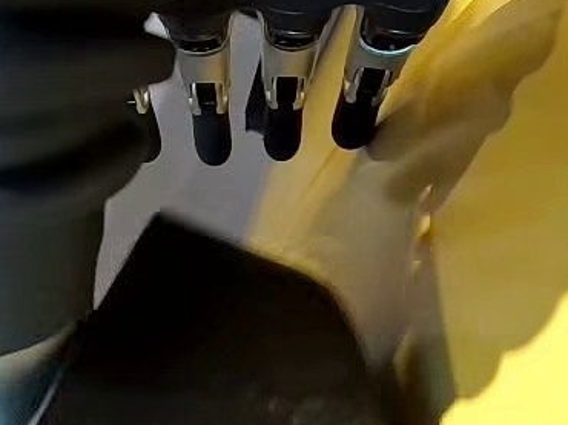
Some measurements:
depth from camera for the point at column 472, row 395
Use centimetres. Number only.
6.8
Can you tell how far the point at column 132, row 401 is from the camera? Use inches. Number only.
2.5
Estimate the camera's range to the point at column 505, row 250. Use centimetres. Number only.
7.5
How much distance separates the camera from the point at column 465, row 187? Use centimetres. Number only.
8.9
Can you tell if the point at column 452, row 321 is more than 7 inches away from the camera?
No.
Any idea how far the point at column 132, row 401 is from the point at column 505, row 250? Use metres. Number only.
0.058
